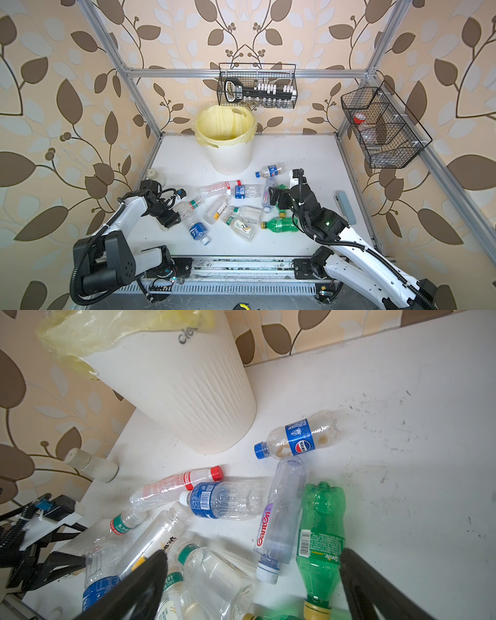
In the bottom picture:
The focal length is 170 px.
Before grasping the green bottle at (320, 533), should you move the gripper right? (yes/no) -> Yes.
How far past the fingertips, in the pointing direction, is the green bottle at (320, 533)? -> Roughly 9.5 centimetres.
